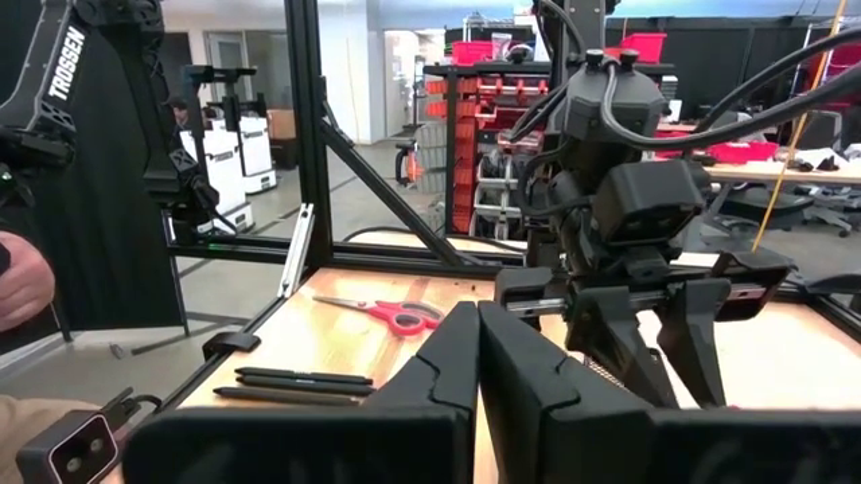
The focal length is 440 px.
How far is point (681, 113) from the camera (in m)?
3.508
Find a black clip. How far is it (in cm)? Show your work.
Location: (229, 342)
Endpoints: (202, 348), (259, 337)
Apparent size = √((259 - 202)² + (348 - 337)²) = 58 px
Real size ≈ 6.2 cm
Distance from the camera = focal length · real size / apparent size = 440 · 6.2 / 58 = 47.0 cm
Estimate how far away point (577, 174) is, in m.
0.311
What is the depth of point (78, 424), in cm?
31.3
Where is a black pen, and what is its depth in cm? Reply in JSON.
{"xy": [229, 391], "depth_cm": 41.6}
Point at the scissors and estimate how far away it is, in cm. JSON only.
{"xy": [408, 316], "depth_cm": 55.0}
